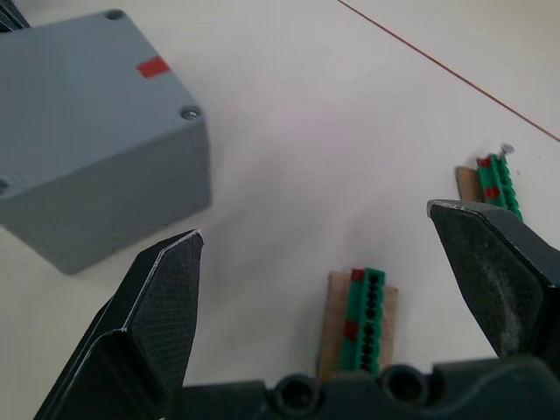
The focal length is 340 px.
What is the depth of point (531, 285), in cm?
6.1
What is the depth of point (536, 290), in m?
0.060
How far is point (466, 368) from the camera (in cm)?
5.1
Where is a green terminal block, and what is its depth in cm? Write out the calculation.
Pixel: (494, 178)
Edges: (484, 193), (512, 185)
Span in the image = √((512 − 484)² + (193 − 185)²) = 29 px
Real span ≈ 1.7 cm
Depth = focal length × real span / span in the image = 340 × 1.7 / 29 = 19.9 cm
